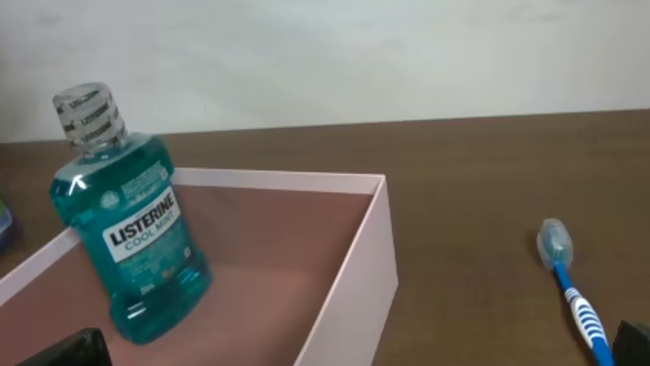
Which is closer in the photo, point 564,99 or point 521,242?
point 521,242

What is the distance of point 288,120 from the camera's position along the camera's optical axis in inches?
26.33

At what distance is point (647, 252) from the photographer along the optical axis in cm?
35.2

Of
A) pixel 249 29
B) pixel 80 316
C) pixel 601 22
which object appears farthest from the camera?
pixel 249 29

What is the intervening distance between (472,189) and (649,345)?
0.391m

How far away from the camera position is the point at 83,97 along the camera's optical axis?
288 millimetres

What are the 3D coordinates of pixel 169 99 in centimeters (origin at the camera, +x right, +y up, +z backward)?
(-21.2, 11.6, -69.4)

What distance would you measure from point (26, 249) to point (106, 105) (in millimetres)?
284

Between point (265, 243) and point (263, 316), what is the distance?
56 millimetres

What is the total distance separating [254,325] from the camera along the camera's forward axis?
358mm

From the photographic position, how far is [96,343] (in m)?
0.094

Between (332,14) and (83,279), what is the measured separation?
39.4 cm

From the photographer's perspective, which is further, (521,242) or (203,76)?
(203,76)

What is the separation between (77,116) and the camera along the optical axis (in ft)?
0.946

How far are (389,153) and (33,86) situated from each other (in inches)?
21.08

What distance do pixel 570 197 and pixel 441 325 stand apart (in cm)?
18.9

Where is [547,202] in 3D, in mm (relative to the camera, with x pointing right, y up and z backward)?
(196, -17, -428)

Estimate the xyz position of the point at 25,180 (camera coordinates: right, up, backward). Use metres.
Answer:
(-0.384, 0.003, -0.656)

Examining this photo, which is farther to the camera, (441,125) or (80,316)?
(441,125)

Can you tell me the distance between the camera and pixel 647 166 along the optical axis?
44.8 centimetres

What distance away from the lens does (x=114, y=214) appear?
1.011ft

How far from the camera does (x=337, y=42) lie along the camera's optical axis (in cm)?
59.7

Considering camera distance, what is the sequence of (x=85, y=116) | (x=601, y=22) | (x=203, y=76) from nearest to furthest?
1. (x=85, y=116)
2. (x=601, y=22)
3. (x=203, y=76)
